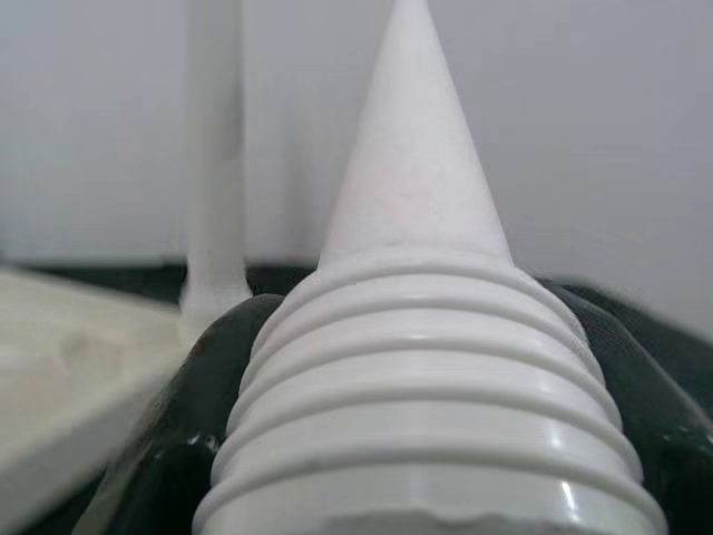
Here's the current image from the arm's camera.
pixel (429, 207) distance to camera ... 6.3 centimeters.
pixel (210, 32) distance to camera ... 25.9 centimeters.
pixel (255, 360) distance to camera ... 6.3 centimeters.
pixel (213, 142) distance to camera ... 27.1 centimeters.
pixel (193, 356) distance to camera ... 6.8 centimeters.
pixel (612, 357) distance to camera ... 6.7 centimeters.
